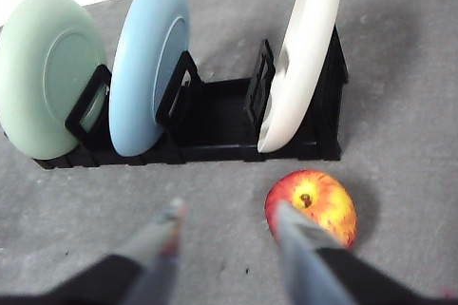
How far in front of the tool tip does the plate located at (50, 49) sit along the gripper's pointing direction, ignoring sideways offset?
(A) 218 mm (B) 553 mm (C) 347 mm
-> C
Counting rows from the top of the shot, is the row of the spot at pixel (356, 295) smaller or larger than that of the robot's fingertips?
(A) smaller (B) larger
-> B
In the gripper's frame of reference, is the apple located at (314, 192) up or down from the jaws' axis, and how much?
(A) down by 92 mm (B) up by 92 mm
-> A
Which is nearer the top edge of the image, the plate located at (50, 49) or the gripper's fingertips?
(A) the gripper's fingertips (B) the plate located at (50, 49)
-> B
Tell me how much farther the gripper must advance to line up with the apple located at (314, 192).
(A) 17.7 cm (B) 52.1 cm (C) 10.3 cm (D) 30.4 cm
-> A
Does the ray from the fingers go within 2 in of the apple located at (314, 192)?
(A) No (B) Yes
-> A
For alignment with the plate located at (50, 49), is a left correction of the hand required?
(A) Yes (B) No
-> A
